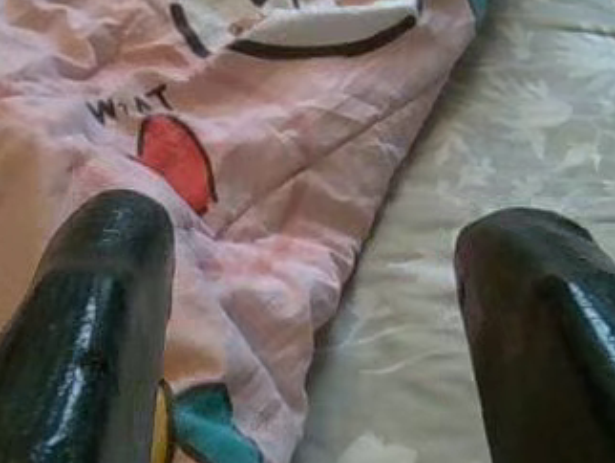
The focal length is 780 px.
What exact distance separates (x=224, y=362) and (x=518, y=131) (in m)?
0.34

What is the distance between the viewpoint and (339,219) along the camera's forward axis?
0.46m

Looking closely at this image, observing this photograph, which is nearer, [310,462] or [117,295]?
[117,295]

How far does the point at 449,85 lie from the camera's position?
59.1 cm

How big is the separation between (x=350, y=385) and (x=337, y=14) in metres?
0.25

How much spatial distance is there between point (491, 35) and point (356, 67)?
0.641 feet

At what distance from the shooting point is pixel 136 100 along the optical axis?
46.5 centimetres

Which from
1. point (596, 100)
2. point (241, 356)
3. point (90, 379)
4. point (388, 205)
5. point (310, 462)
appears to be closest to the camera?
point (90, 379)

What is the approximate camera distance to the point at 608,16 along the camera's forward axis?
2.236 feet

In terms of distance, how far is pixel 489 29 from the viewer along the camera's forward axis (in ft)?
2.13

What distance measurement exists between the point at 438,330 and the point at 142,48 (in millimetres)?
261

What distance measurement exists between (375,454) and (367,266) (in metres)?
0.12

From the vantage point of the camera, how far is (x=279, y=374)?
36.5cm

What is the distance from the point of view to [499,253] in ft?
0.30

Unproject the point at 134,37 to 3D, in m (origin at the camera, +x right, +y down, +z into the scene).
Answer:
(-0.117, -0.130, 0.504)

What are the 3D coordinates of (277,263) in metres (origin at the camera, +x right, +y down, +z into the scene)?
(-0.017, 0.017, 0.412)

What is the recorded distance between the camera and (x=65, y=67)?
469mm

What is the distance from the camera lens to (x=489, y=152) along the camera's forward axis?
1.792ft

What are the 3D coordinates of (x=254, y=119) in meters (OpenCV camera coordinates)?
(-0.033, -0.067, 0.460)

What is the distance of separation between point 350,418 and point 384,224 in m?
0.14

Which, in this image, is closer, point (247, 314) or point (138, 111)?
point (247, 314)

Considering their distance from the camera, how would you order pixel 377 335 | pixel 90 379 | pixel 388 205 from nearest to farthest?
pixel 90 379 → pixel 377 335 → pixel 388 205
